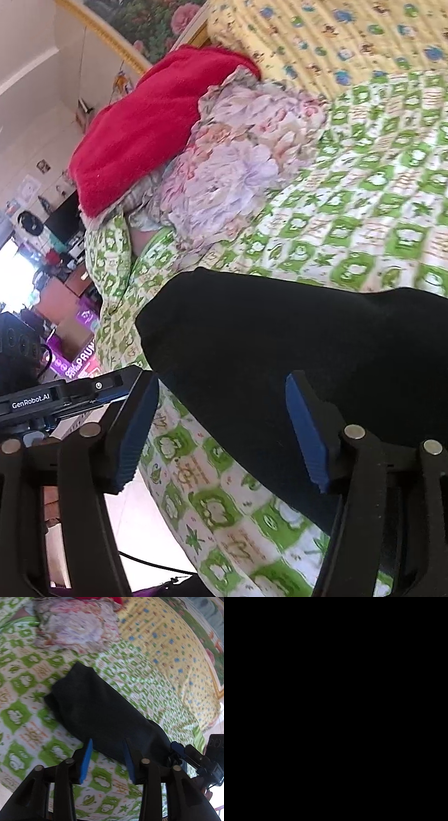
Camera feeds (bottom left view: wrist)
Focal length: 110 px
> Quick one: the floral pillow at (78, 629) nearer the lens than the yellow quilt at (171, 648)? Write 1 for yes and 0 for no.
1
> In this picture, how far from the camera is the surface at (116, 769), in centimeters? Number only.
17.4
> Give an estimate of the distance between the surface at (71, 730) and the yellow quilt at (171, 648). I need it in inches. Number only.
26.9
